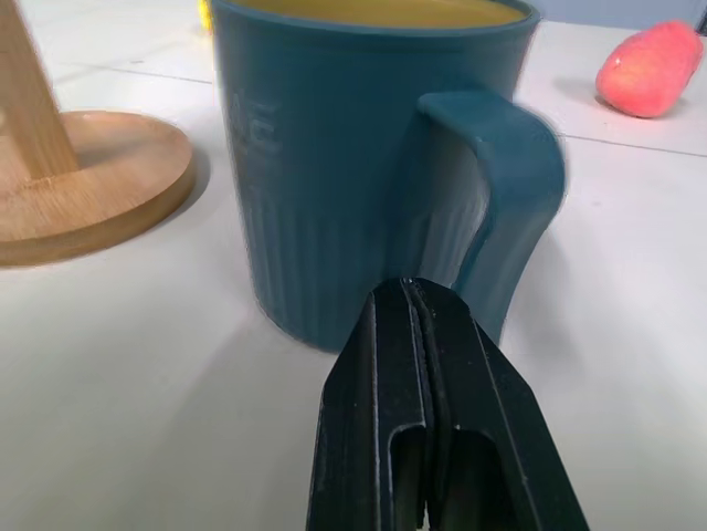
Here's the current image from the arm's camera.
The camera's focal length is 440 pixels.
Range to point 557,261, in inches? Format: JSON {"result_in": 7.0}
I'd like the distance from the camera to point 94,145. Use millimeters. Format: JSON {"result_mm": 220}
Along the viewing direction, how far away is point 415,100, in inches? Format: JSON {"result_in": 3.3}
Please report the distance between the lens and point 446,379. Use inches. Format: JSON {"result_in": 2.4}
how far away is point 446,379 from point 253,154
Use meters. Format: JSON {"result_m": 0.067}
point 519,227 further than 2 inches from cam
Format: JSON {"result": true}
